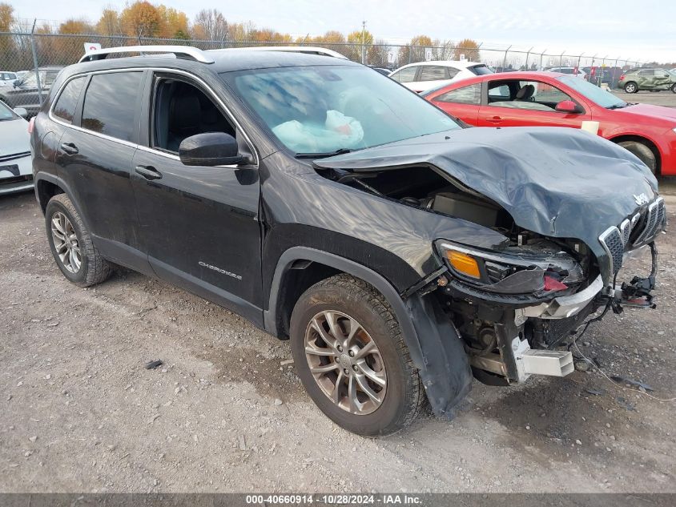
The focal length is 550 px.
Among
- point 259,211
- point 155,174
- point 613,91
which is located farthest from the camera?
point 613,91

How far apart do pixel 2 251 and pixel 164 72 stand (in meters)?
3.60

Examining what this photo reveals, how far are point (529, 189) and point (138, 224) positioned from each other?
2.60 metres

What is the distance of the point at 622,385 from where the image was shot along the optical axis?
3271 millimetres

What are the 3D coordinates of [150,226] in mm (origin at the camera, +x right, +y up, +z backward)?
(-1256, 183, -3661)

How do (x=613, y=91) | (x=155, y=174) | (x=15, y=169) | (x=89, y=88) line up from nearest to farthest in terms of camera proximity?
(x=155, y=174) < (x=89, y=88) < (x=15, y=169) < (x=613, y=91)

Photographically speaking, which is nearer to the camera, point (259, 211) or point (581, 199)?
point (581, 199)

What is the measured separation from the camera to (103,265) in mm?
4612

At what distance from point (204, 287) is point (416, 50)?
22.1 m

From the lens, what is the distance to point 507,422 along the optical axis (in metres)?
2.99

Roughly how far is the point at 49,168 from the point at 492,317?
3901 mm

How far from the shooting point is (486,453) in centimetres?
277

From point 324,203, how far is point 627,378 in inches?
86.5

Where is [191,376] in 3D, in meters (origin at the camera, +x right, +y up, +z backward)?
(-0.93, -0.78, -3.47)

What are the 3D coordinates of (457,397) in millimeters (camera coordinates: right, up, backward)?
(561, -676, -2557)

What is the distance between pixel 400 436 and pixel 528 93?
670 centimetres

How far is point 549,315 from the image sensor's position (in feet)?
7.51

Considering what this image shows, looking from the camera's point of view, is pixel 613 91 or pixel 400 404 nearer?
pixel 400 404

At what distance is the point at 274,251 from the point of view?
2.89 m

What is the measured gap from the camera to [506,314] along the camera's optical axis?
7.72 feet

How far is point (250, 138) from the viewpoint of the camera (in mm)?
2986

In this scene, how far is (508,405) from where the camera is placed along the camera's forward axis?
10.3 ft

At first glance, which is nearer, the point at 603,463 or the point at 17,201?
the point at 603,463
